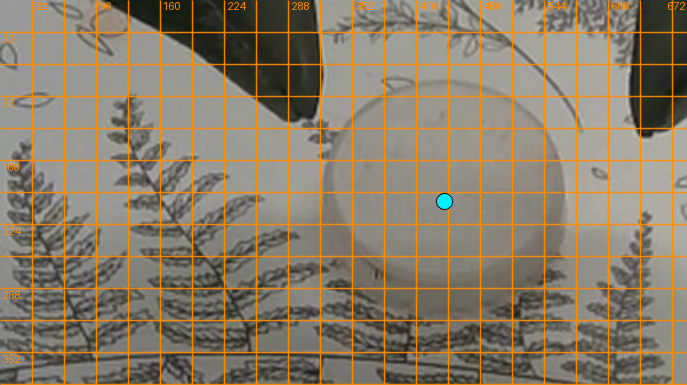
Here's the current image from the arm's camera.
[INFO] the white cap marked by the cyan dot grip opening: 38mm
